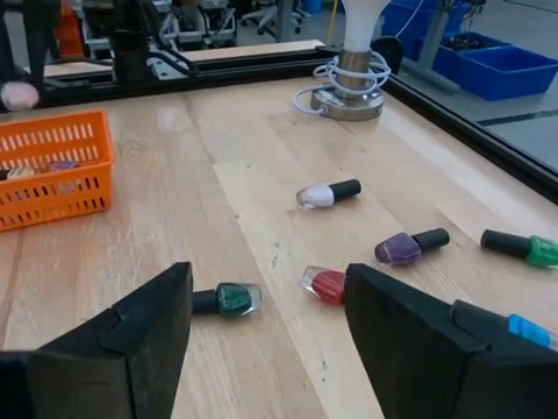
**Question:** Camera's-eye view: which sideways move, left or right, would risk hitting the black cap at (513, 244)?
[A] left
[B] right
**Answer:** B

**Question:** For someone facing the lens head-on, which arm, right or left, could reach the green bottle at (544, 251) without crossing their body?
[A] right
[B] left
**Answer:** B

